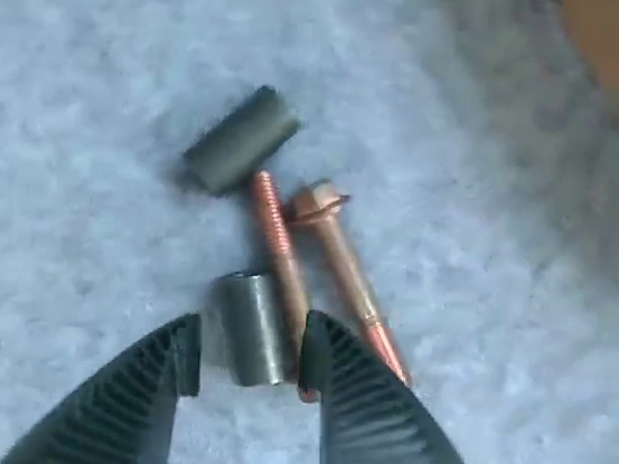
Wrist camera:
**How big is the upright black sleeve along its longest side? No need to be exact.**
About 36 mm.

**Tell me the distance between the camera and the upright black sleeve. No need to be exact.**
It's roughly 158 mm from the lens.

**Do you know how wide the upright black sleeve is? No need to be exact.**
Roughly 20 mm.

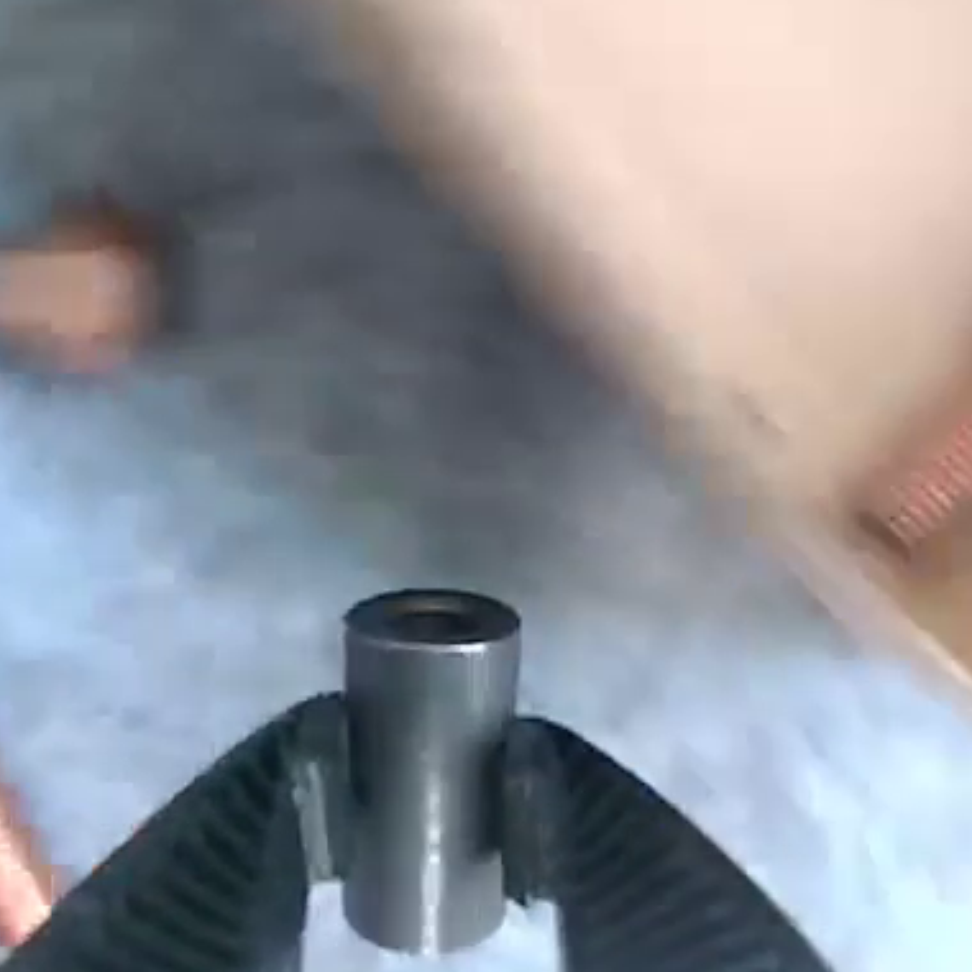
**How big is the dark sleeve along its longest side? No need to be exact.**
About 37 mm.

**Tell me the distance between the camera and the dark sleeve. No need to be exact.**
It's roughly 114 mm from the lens.

**Do you know how wide the dark sleeve is? No need to be exact.**
Roughly 15 mm.

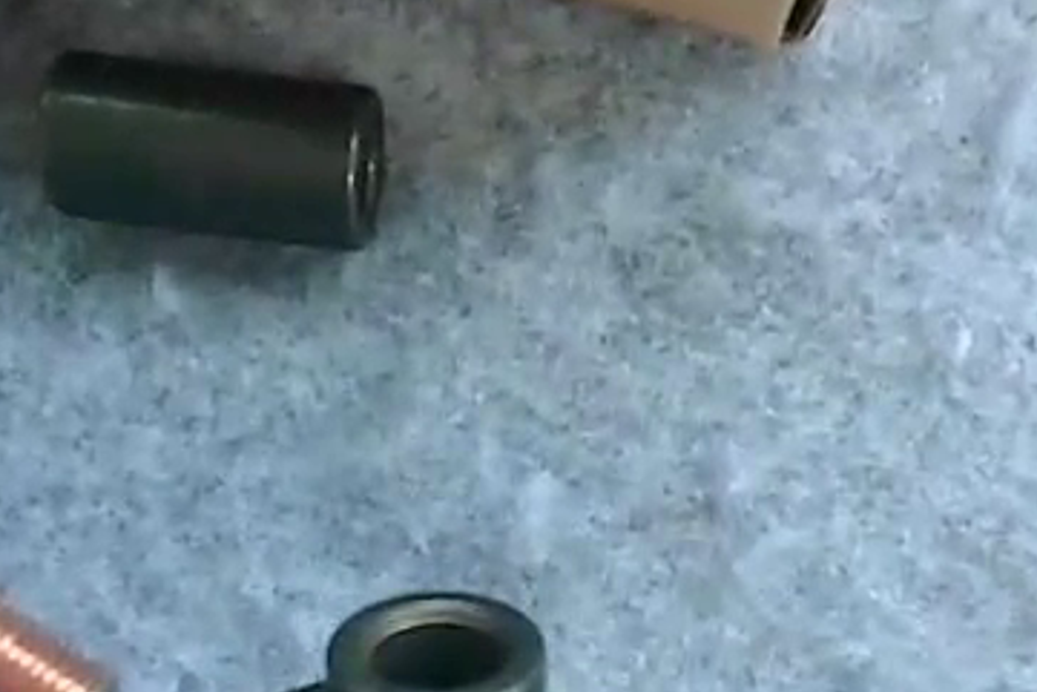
**How big is the lone sleeve along its longest side? No need to be exact.**
About 35 mm.

**Tell me the distance between the camera and the lone sleeve. No need to be exact.**
It's roughly 138 mm from the lens.

**Do you know how wide the lone sleeve is? No need to be exact.**
Roughly 17 mm.

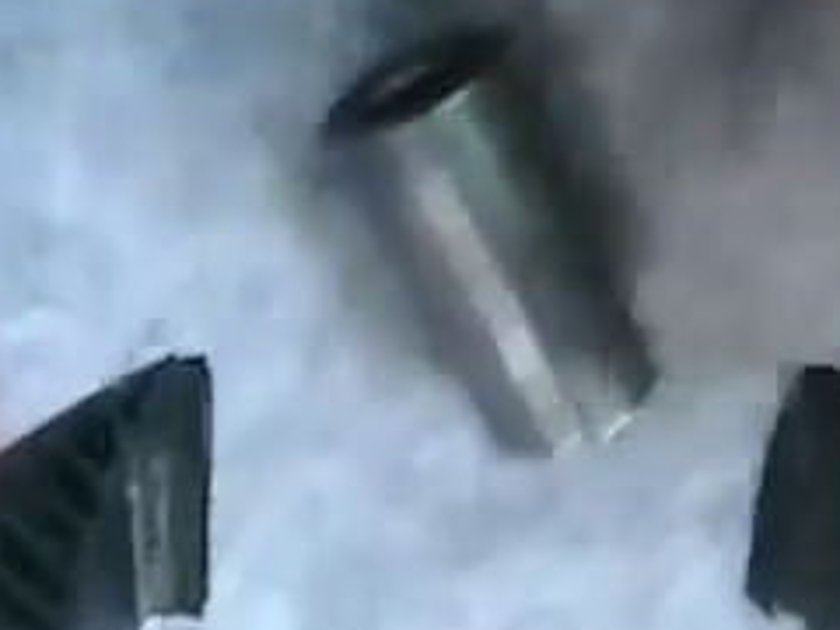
**How big is the short dark sleeve along its longest side? No need to be exact.**
About 42 mm.

**Tell me the distance between the camera and the short dark sleeve. No need to be exact.**
It's roughly 142 mm from the lens.

**Do you know how wide the short dark sleeve is? No need to be exact.**
Roughly 21 mm.

